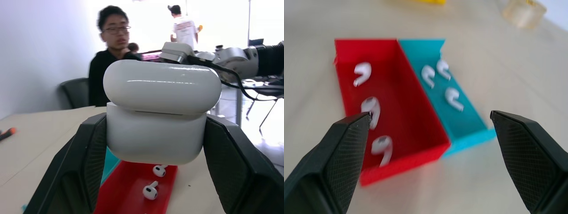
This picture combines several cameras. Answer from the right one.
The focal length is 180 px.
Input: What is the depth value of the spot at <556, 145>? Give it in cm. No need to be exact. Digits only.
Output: 6
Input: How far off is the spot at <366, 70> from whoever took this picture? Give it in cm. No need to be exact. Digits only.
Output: 20
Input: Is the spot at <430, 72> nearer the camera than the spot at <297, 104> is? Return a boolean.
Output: false
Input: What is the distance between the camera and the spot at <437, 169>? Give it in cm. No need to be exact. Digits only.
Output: 16
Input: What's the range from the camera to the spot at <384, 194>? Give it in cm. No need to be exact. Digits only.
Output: 14
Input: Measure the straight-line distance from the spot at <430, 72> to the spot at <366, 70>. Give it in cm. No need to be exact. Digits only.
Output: 8
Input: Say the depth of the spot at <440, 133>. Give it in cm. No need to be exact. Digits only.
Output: 16
